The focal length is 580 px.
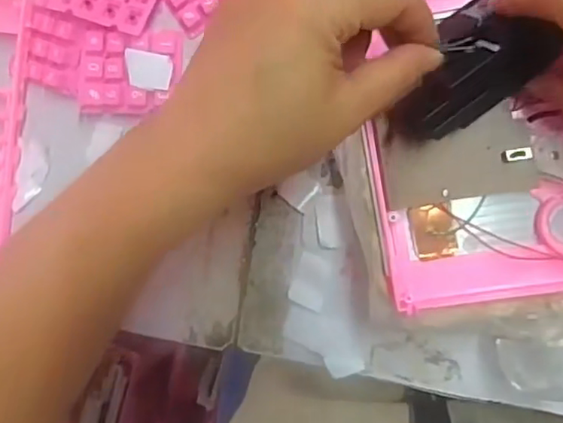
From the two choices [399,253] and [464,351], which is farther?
[464,351]

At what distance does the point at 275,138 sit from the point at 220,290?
0.15 meters

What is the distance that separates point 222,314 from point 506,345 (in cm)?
15.2

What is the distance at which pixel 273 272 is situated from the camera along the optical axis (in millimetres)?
345

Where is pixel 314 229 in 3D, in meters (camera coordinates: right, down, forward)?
(0.019, 0.008, 0.340)

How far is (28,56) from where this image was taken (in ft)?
1.11

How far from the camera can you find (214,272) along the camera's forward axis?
34.1 cm

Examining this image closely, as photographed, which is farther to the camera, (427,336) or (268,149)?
(427,336)

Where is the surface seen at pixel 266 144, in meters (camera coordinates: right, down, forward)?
(-0.005, -0.025, 0.210)

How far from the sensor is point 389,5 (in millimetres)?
213

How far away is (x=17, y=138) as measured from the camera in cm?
35.2

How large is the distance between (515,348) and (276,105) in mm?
186

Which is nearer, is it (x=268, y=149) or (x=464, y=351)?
(x=268, y=149)

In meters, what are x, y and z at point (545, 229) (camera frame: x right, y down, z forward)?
(0.133, 0.008, 0.294)

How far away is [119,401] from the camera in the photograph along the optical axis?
2.506 feet

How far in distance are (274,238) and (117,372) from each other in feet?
1.63

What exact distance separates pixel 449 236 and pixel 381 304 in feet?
0.16

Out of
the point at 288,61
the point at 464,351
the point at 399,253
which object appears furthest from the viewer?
the point at 464,351

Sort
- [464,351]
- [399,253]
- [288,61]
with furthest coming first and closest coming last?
1. [464,351]
2. [399,253]
3. [288,61]

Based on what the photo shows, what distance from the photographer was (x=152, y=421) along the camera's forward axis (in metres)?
0.86

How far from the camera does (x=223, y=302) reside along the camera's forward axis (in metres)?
0.34

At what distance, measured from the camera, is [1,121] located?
35.2 centimetres

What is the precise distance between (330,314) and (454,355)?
0.233ft
